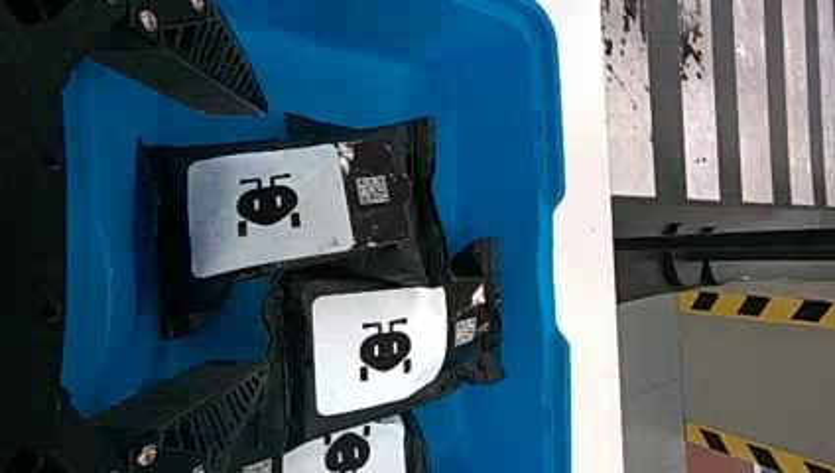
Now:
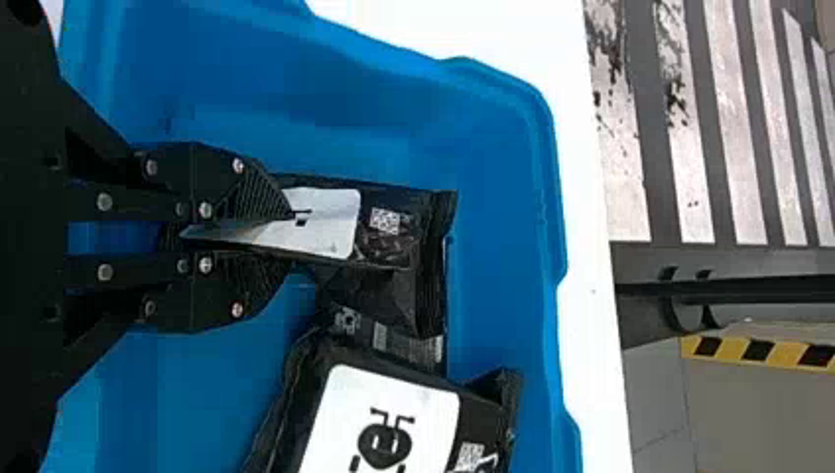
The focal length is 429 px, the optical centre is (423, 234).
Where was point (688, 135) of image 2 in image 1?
[701, 88]
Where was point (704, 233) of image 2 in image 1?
[710, 190]
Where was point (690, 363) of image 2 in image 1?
[686, 318]
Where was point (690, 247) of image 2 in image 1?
[694, 204]
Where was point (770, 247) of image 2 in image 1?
[776, 206]
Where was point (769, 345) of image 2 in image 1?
[764, 300]
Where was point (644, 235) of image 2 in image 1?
[649, 191]
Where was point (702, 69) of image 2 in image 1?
[722, 18]
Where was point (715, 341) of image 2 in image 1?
[712, 296]
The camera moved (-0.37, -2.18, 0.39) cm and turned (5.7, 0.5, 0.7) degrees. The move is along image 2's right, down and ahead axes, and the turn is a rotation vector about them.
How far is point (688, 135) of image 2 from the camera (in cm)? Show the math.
In image 1: (701, 88)
Lens distortion: small
Corrected for the turn = (701, 88) rotated by (-5.7, -0.5, -0.7) degrees = (686, 132)
Disparity in y = 132 − 135 = -3 px, too small to triangulate
Estimated depth ≈ 236.5 cm
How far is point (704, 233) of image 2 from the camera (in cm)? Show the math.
In image 1: (710, 190)
Lens distortion: small
Corrected for the turn = (710, 190) rotated by (-5.7, -0.5, -0.7) degrees = (703, 230)
Disparity in y = 230 − 233 = -3 px, too small to triangulate
Estimated depth ≈ 231.5 cm
